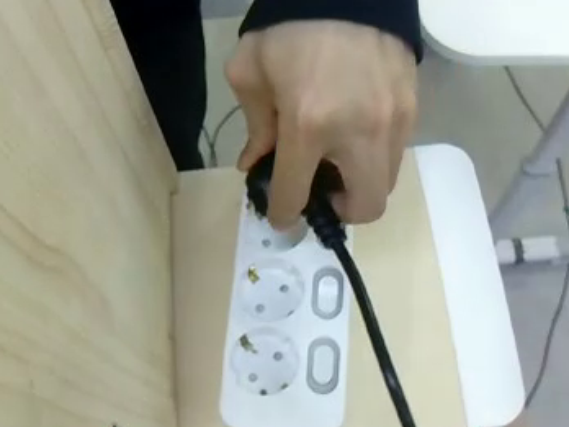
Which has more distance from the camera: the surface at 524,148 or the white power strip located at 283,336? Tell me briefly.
The surface at 524,148 is the more distant one.
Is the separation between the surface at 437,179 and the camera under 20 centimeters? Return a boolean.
false
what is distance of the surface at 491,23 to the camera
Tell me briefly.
Maybe 55.8 centimeters.
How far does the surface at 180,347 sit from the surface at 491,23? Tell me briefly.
~43.8 centimeters
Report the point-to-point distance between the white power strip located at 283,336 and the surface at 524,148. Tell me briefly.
Best guess: 137.3 centimeters.
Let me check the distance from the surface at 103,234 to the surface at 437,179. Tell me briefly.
About 24.6 centimeters, straight-line.
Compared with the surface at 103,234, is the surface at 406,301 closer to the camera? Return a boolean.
false
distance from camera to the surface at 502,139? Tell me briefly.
Looks like 152.1 centimeters.
